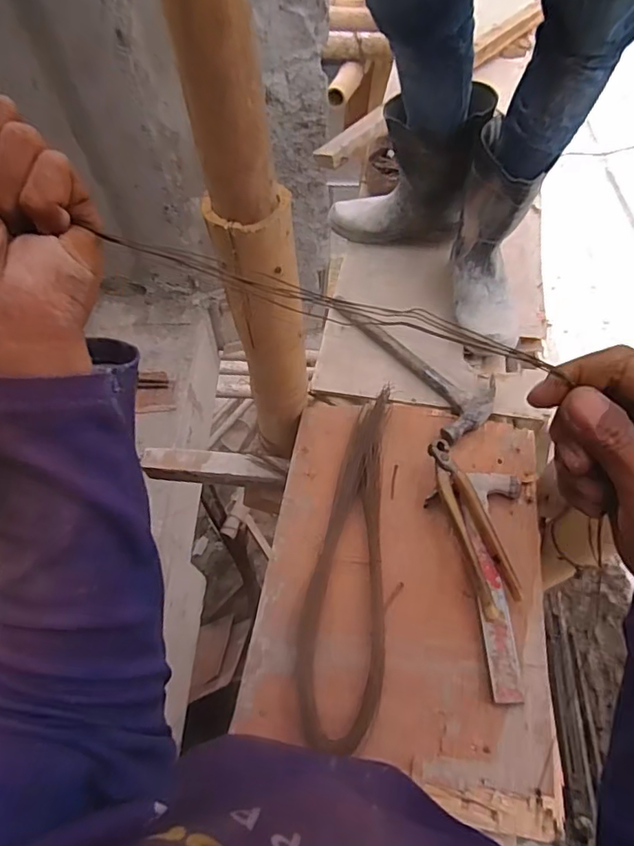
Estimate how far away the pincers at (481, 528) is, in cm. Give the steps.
Opposite edges: (432, 442), (522, 597)
True size: about 22.7 cm
Apparent size = sqrt((522 - 432)^2 + (597 - 442)^2) = 179 px
Focal length: about 550 px
Depth = focal length * true size / apparent size = 550 * 22.7 / 179 = 69.7 cm
